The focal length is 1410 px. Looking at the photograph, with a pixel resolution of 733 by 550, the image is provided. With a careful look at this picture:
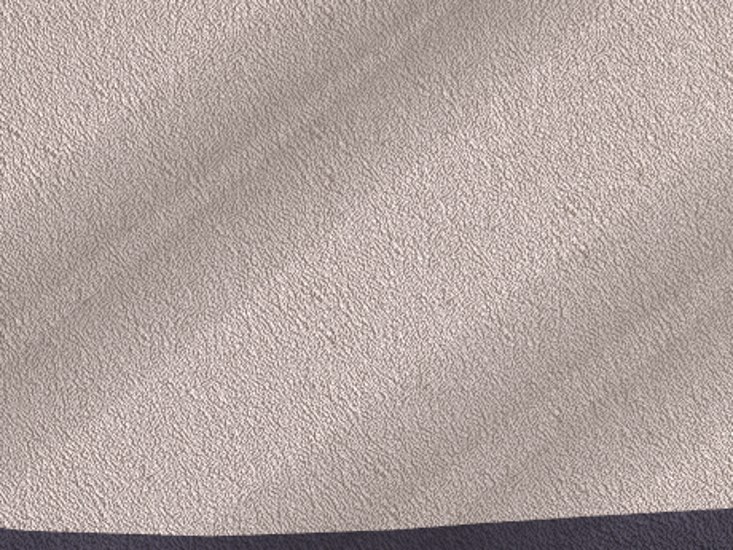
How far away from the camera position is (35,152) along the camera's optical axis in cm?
92

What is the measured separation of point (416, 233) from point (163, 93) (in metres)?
0.18

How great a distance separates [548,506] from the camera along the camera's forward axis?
2.92ft

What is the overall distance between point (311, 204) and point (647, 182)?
0.22 meters

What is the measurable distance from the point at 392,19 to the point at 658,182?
20cm

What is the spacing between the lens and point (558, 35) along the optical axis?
0.91 meters

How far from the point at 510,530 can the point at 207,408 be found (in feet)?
0.68

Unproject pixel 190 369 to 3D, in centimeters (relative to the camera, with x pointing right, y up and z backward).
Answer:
(-11, -6, -91)

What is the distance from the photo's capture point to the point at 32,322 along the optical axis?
0.92 metres

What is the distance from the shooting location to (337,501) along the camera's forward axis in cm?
90

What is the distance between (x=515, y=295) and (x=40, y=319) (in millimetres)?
303

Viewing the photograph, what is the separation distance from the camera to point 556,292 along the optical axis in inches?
35.3

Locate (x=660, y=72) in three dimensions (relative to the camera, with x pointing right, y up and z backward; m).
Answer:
(0.19, 0.13, -0.90)

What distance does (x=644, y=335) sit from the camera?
892mm

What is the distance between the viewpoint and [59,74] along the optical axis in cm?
92

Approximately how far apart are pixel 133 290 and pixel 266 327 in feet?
0.29

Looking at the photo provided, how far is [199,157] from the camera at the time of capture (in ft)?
3.00

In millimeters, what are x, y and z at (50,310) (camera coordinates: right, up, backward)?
(-201, -23, -916)
